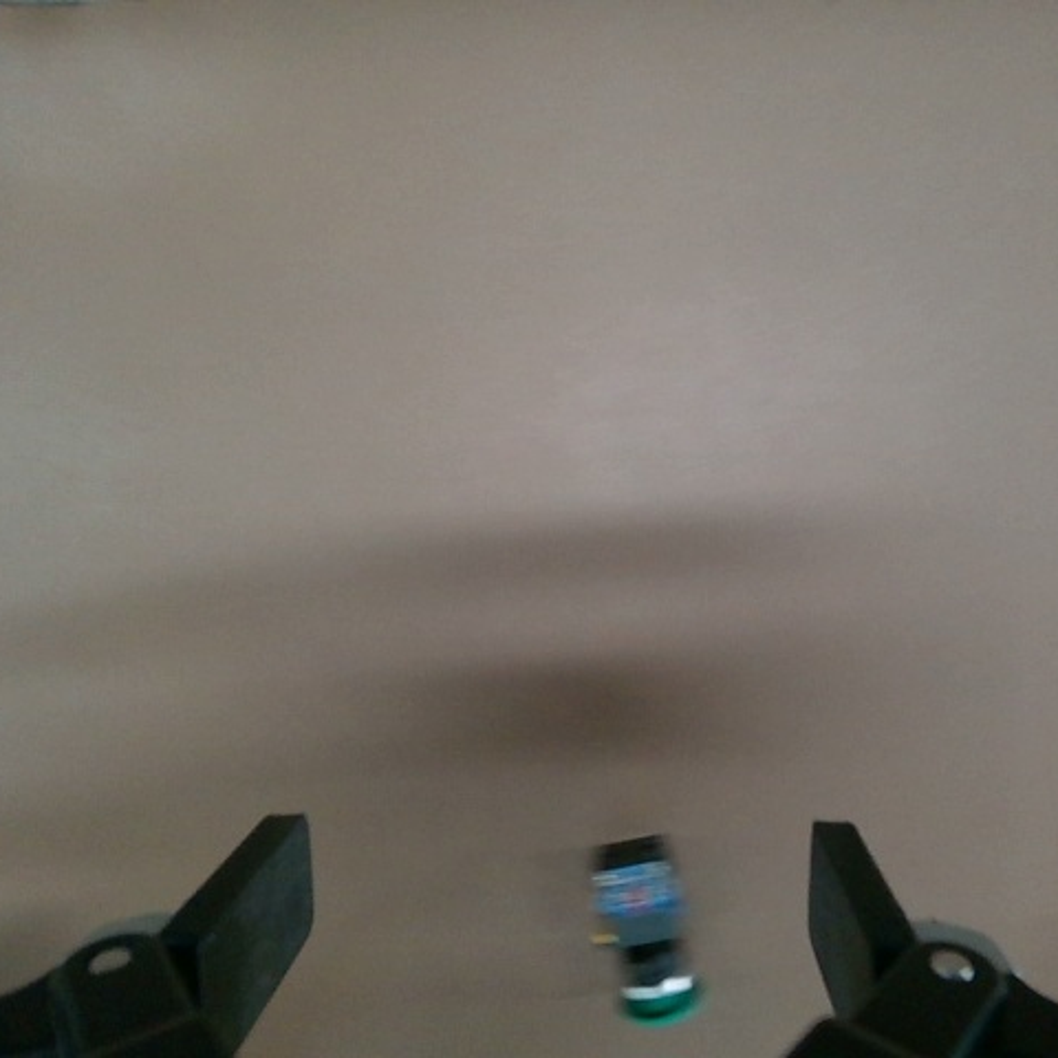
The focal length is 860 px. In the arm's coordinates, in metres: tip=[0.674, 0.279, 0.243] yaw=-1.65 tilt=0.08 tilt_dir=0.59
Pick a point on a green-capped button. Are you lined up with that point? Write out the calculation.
Green-capped button: pixel (644, 924)
Going straight down, the gripper lands at: (623, 629)
Offset right in the image ~ 0.010 m
Offset up in the image ~ -0.134 m
Image right, in the arm's axes = (cos(yaw), sin(yaw)) = (cos(-1.65), sin(-1.65)) = (-0.079, -0.997)
Image up, in the arm's axes = (-sin(yaw), cos(yaw)) = (0.997, -0.079)
Move = offset right * image right + offset up * image up = 0.010 * (-0.079, -0.997) + (-0.134) * (0.997, -0.079) = (-0.134, 0.001) m
Target = tip + move = (0.674, 0.279) + (-0.134, 0.001) = (0.540, 0.280) m
Length of the move = sqrt((-0.134)**2 + 0.001**2) = 0.134 m
Lined up (within 0.02 m)? 0.134 >= 0.02, so no
